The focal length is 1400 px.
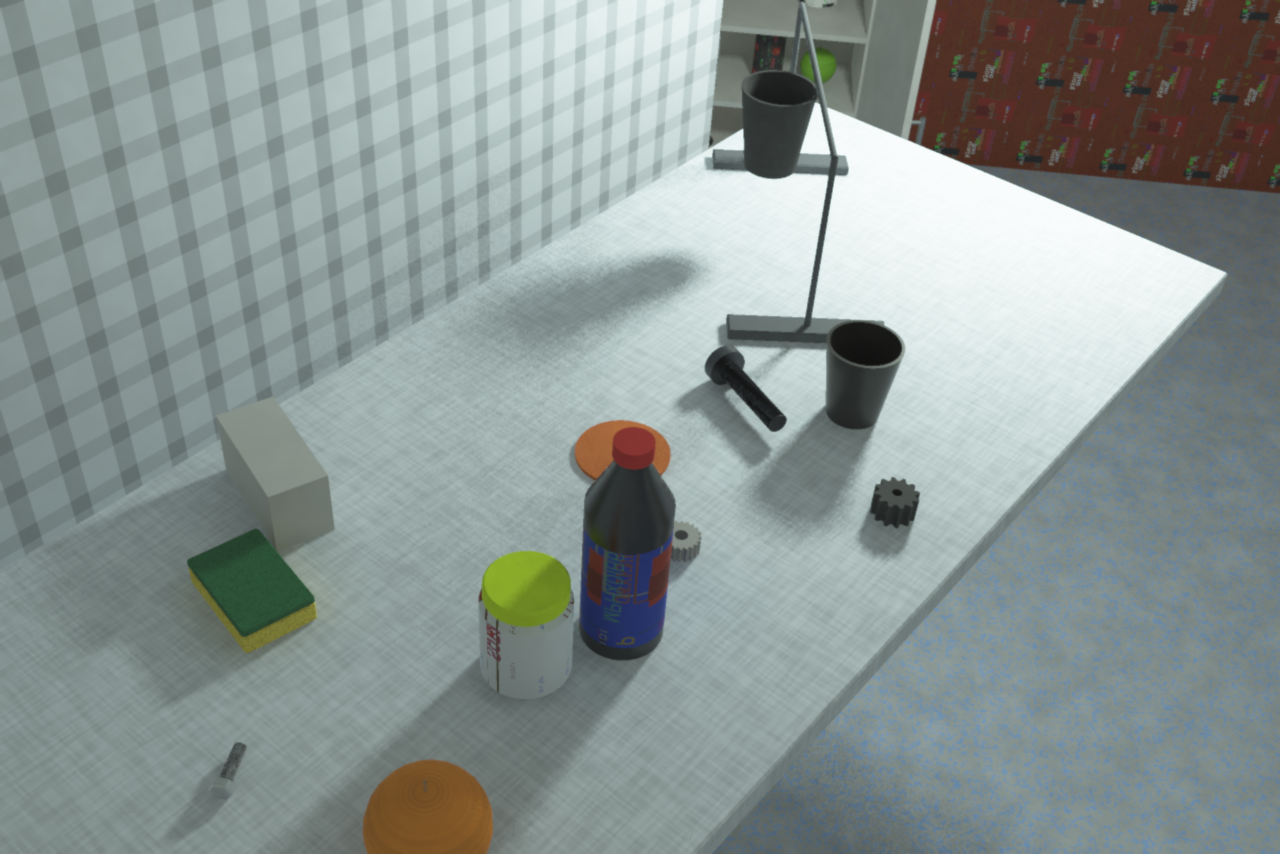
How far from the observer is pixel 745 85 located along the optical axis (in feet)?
4.666

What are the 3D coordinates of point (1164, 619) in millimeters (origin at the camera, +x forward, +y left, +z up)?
(2392, -898, -330)

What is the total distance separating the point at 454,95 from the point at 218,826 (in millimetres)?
832

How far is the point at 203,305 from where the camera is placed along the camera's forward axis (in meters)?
1.345

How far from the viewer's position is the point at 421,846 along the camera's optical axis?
872mm

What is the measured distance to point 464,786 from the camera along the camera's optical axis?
90.0 cm

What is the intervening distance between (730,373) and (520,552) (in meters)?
0.364

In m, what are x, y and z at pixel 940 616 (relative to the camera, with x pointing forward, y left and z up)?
(2.368, -0.510, -0.321)

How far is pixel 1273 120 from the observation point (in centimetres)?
338.3

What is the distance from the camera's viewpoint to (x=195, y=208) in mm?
1283

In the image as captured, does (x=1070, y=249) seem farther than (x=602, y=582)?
Yes

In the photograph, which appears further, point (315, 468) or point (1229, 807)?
point (1229, 807)

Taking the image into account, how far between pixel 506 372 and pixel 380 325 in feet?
0.955

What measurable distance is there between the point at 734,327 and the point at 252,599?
556mm

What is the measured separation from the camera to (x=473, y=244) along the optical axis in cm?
163.4

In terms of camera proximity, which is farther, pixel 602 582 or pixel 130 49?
pixel 130 49

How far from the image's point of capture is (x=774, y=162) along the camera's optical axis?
143.5 cm
